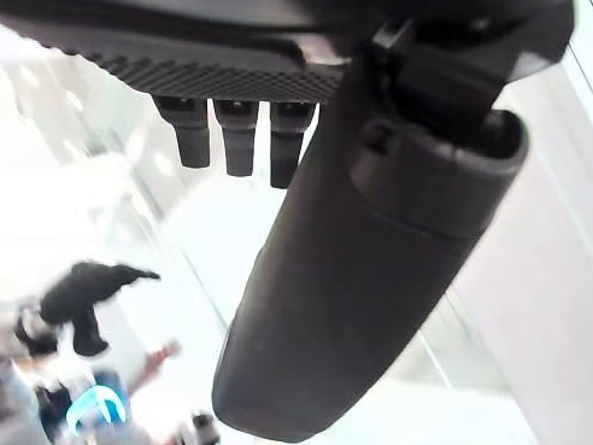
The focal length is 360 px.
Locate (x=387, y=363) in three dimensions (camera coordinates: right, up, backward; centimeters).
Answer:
(1.9, -3.0, -7.7)

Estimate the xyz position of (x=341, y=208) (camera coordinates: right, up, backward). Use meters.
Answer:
(0.008, 0.002, -0.061)

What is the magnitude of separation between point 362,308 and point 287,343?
20 millimetres

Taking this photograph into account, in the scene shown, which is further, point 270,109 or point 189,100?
point 270,109

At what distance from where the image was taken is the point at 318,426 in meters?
0.096

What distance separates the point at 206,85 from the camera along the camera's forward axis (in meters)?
0.083

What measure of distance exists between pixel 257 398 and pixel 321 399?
0.017m

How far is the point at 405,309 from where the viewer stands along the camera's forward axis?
0.068m

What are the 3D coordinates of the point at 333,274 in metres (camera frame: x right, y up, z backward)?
(0.007, -0.009, -0.066)

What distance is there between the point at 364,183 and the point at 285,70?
21 millimetres

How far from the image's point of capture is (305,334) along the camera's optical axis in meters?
0.076

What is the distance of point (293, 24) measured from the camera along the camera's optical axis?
1.80 inches

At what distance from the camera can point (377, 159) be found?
0.178 ft

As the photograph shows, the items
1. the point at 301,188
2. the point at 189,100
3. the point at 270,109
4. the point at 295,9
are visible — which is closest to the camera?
the point at 295,9

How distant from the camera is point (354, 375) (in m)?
0.080

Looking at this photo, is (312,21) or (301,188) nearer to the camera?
(312,21)

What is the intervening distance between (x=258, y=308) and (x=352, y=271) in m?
0.025

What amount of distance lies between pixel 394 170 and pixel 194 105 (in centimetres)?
8.6

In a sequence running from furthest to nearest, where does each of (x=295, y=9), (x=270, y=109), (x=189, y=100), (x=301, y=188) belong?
1. (x=270, y=109)
2. (x=189, y=100)
3. (x=301, y=188)
4. (x=295, y=9)

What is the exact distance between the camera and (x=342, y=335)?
0.074 m

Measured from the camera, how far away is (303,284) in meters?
0.070
